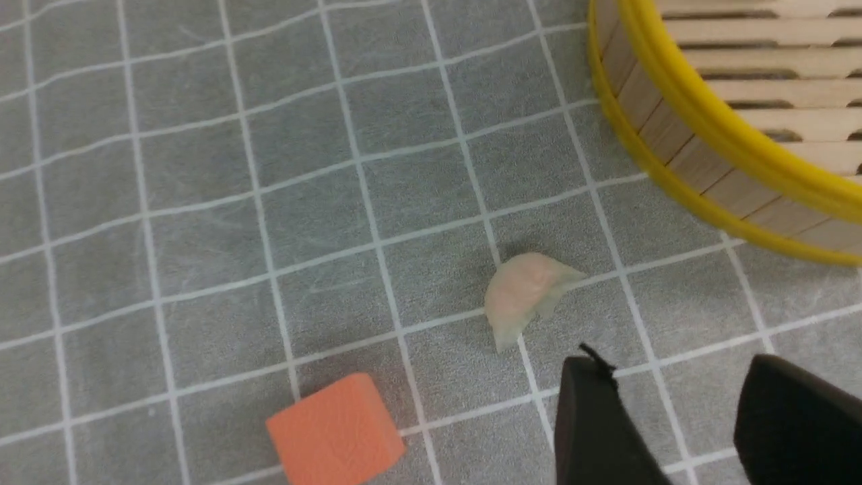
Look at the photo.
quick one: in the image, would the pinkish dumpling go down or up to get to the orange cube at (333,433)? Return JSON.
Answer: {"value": "down"}
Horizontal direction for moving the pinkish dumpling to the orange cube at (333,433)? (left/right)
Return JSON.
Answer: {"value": "left"}
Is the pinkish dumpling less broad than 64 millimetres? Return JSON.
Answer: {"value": true}
